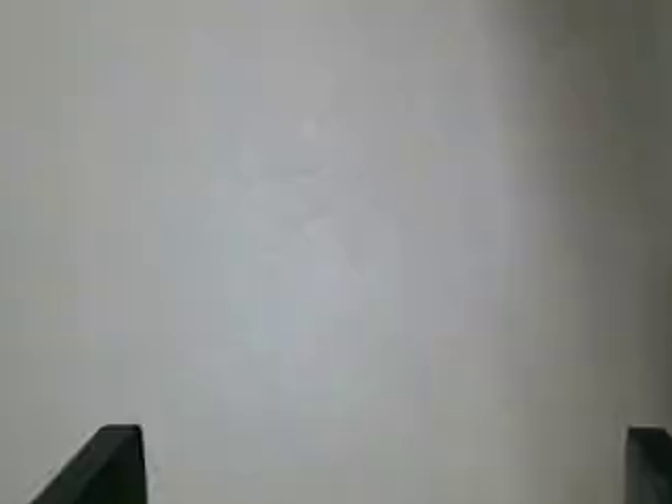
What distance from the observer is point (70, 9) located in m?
0.60

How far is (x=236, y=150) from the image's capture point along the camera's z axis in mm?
616

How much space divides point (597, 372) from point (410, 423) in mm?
154

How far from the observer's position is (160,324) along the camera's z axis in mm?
662

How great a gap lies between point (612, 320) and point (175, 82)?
0.38 meters

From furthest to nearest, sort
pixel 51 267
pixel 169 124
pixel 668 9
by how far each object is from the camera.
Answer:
pixel 51 267 > pixel 169 124 > pixel 668 9

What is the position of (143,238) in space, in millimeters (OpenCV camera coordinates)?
(-144, -12, 643)

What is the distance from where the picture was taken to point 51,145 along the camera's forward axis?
63.0 cm

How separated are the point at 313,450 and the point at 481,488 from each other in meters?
0.14

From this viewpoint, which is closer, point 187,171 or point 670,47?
point 670,47

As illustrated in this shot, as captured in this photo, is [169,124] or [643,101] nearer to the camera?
[643,101]

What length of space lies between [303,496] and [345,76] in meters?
0.34

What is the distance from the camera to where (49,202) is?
0.64 m

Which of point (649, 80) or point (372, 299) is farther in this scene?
point (372, 299)

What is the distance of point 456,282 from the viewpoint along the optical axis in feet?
2.06

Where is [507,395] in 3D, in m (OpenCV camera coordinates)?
(0.137, 0.114, 0.650)

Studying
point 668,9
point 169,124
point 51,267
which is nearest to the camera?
point 668,9

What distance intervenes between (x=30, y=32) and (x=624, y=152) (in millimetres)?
445

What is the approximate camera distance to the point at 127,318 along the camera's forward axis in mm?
663

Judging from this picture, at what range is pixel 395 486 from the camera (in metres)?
0.68

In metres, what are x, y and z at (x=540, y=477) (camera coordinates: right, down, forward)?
(0.167, 0.183, 0.667)

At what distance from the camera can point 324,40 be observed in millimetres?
586
